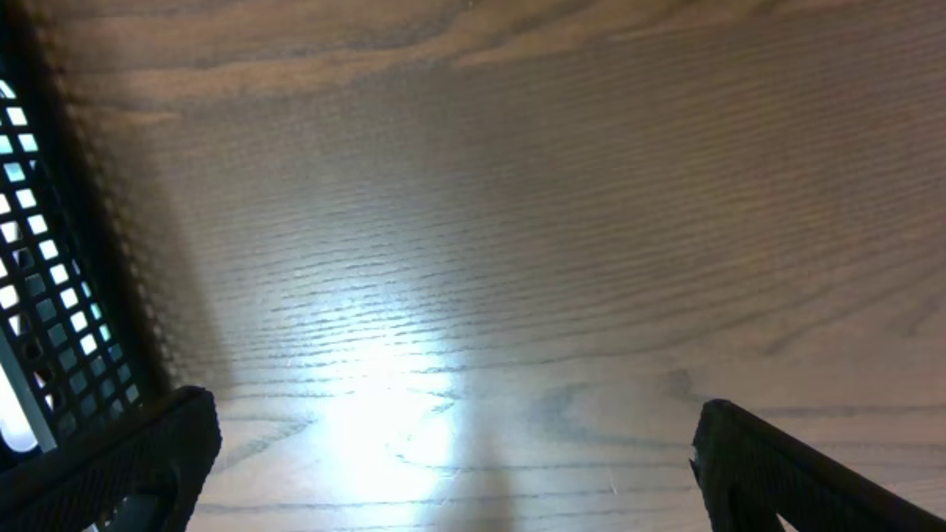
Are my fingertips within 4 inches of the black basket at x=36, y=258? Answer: no
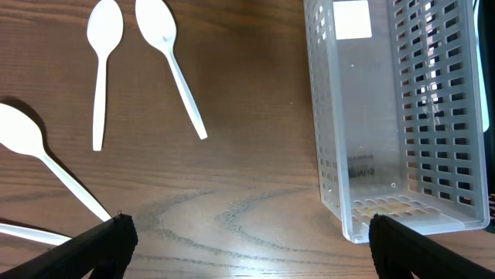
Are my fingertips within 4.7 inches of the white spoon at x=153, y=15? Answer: no
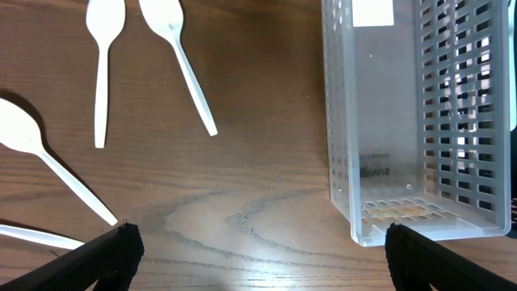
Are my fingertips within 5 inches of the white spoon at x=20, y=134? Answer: no
